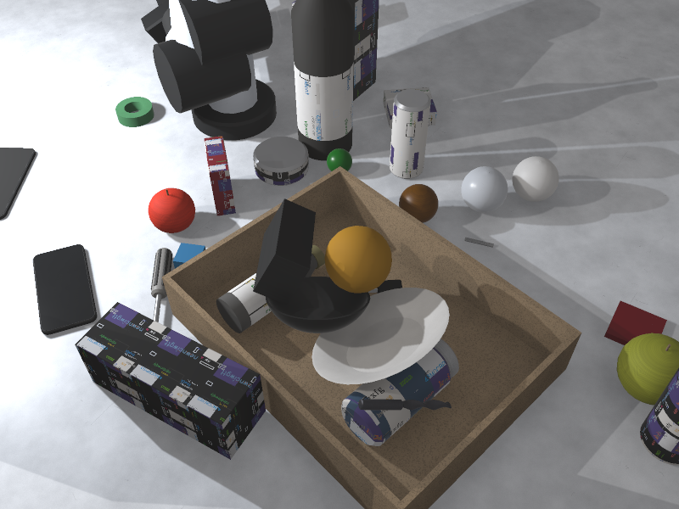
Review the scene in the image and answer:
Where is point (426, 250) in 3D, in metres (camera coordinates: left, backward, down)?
(-0.116, -0.926, -0.005)

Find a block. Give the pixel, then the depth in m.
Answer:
[285,252], 0.795 m

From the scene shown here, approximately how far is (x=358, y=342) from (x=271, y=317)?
0.425ft

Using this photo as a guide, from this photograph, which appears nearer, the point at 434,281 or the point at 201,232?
the point at 434,281

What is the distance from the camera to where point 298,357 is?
0.858 meters

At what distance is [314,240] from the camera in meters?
0.991

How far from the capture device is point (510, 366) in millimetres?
849

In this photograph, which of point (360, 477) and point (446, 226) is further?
point (446, 226)

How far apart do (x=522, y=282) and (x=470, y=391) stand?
0.195 m

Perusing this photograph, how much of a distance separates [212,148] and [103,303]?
0.266 metres

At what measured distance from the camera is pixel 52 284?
3.054ft

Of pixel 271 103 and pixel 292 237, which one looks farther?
pixel 271 103

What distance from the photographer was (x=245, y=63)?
1070 mm

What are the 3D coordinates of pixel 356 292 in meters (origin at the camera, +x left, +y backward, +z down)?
(-0.020, -0.836, 0.045)

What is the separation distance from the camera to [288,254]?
79.5 centimetres

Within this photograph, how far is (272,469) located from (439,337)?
23.3 centimetres

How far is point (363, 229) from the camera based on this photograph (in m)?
0.827

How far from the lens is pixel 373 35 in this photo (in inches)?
46.34
